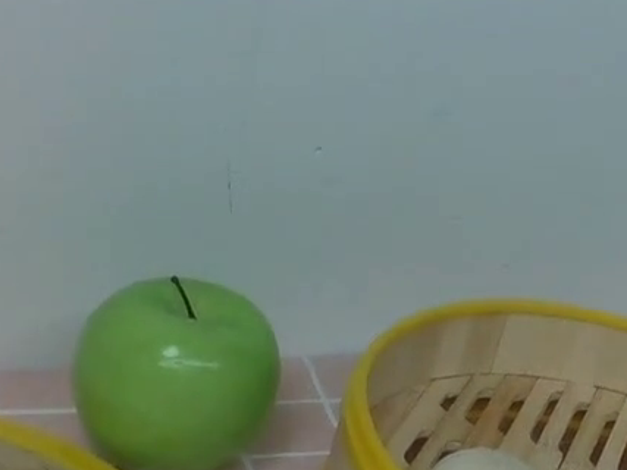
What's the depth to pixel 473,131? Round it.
Depth: 0.64m.
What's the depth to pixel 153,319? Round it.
Depth: 0.53m.
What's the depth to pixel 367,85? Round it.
Depth: 0.61m.
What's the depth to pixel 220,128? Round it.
Depth: 0.59m.
